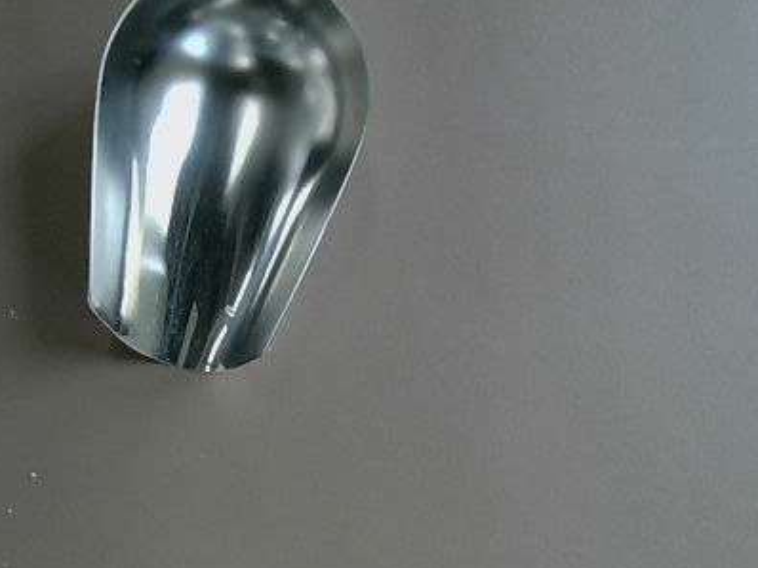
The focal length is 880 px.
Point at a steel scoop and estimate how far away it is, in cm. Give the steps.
Location: (235, 73)
Edges: (95, 119), (361, 140)
Apparent size = sqrt((361 - 95)^2 + (140 - 119)^2) = 267 px
Physical size: about 9.6 cm
Depth = focal length * physical size / apparent size = 880 * 9.6 / 267 = 31.6 cm
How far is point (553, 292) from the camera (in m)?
0.349
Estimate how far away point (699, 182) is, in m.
0.353
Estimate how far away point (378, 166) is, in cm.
35.3
